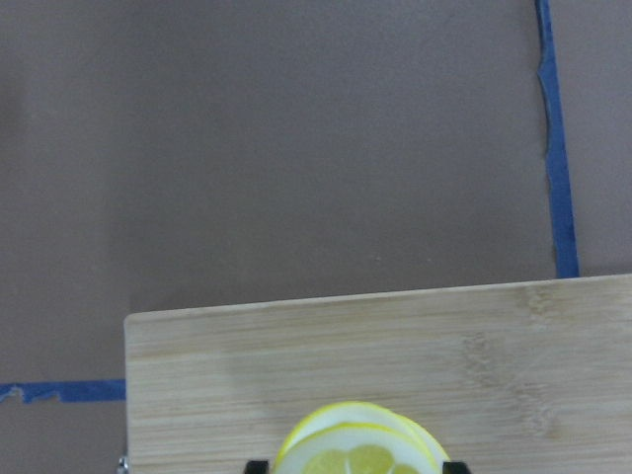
**Question:** Could you work out the distance between the surface at (78, 134) and the surface at (298, 375)? Tell me briefly.
**Answer:** As the crow flies, the surface at (78, 134) to the surface at (298, 375) is 17.0 cm.

**Question:** Could you work out the distance between the surface at (474, 222) and the surface at (568, 87)? Tell me briefly.
**Answer:** As the crow flies, the surface at (474, 222) to the surface at (568, 87) is 8.3 cm.

**Question:** Could you work out the distance between the surface at (431, 442) and the surface at (374, 294)? Tell me briefly.
**Answer:** As the crow flies, the surface at (431, 442) to the surface at (374, 294) is 6.6 cm.

**Question:** Depth estimate for the surface at (568, 87), please. Tell me briefly.
**Answer:** In this image, the depth of the surface at (568, 87) is roughly 22.6 cm.

